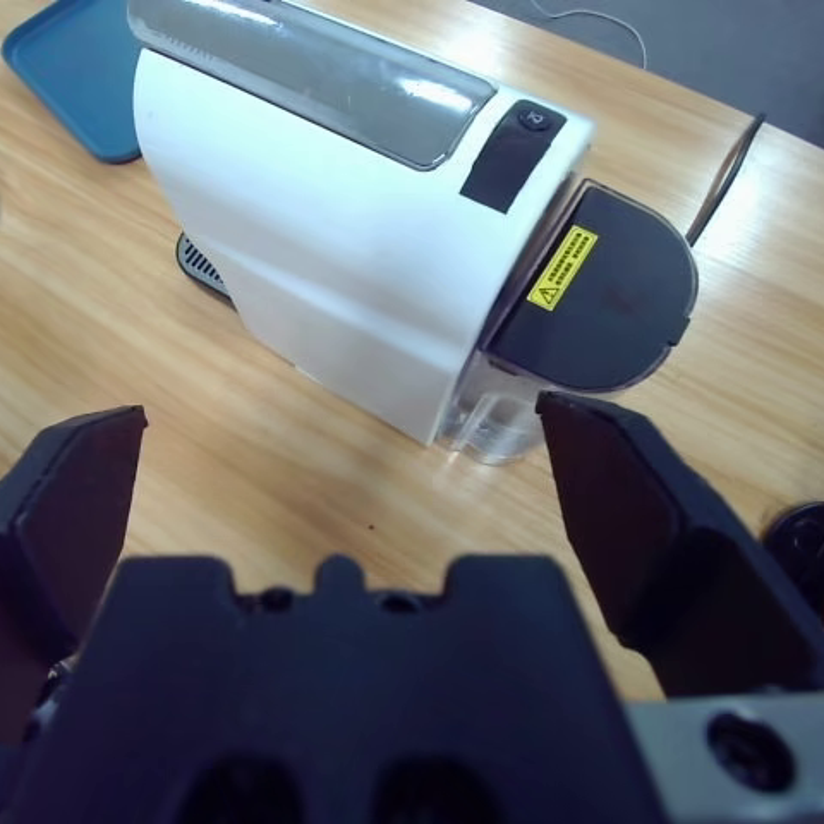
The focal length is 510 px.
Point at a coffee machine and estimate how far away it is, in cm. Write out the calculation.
Location: (323, 222)
Edges: (136, 128), (670, 349)
Size in the image = √((670 − 136)² + (349 − 128)²) = 578 px
Real size ≈ 26.3 cm
Distance from the camera = focal length × real size ÷ size in the image = 510 × 26.3 ÷ 578 = 23.2 cm
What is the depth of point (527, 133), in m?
0.188
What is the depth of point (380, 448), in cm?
38.7
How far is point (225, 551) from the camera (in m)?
0.373
